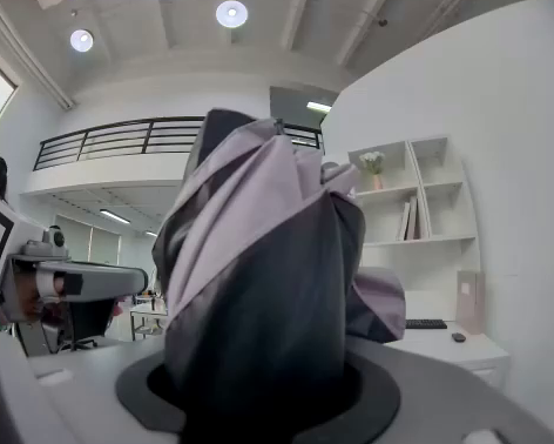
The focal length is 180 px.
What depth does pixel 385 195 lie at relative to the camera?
1073 millimetres

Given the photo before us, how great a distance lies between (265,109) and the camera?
268.9 centimetres

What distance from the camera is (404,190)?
3.197ft

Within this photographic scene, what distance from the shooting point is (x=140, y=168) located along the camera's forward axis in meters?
2.094

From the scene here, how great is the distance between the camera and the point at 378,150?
107.9 cm

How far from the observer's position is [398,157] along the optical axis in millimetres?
1076
